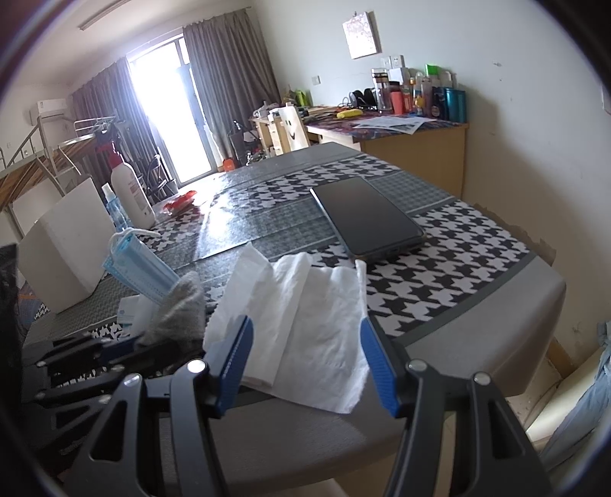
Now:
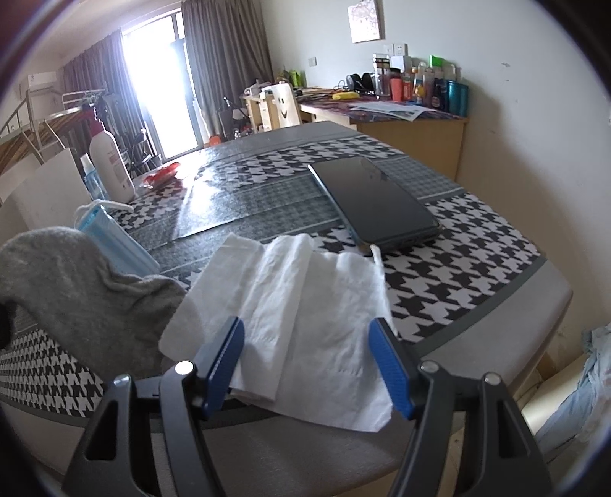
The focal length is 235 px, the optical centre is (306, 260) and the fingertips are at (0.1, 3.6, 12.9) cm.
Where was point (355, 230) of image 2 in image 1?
[347, 245]
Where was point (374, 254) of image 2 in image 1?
[358, 267]
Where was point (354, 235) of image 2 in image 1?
[347, 249]
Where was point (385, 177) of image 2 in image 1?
[378, 194]
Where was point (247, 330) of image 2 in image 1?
[255, 330]
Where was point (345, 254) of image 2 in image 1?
[338, 267]
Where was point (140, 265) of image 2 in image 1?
[168, 282]
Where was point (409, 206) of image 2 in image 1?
[397, 219]
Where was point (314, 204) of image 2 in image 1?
[315, 224]
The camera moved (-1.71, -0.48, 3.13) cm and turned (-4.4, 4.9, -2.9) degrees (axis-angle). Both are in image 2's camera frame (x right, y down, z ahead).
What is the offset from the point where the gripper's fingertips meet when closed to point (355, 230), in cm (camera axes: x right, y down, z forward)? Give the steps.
In image 1: (347, 245)
Lens distortion: small
Without the rotation = (347, 245) rotated by (4.4, -4.9, 2.9) degrees = (328, 229)
Shift in x = 328 - 355 = -27 px
Pixels from centre = 328 - 306 = 22 px
Depth = (focal length · move right - pixels from centre · move ahead) / shift = (235 · (-1.71) - 22 · 3.13) / (-27) = (-401.85 - 68.86) / (-27) = -470.71 / (-27) = 17.4 cm
Right of the camera = (x - centre x) · depth / focal length = (355 - 306) · 17.4 / 235 = 3.6 cm
Down from the camera = (y - centre y) · depth / focal length = (230 - 260) · 17.4 / 235 = -2.2 cm
Offset = (right, down, depth) - fingertips = (3.6, -2.2, 17.4) - (0.1, 3.6, 12.9) = (3.5, -5.8, 4.5) cm
Between the fingers? no
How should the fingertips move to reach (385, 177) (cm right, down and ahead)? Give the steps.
In image 1: (378, 194)
Lens distortion: too large to triangulate
Depth ≈ 22.6 cm
Right of the camera ≈ 8.4 cm
Down from the camera ≈ -8.8 cm
Offset = (right, down, depth) - fingertips = (8.4, -8.8, 22.6) - (0.1, 3.6, 12.9) = (8.3, -12.4, 9.7) cm
Between the fingers? no
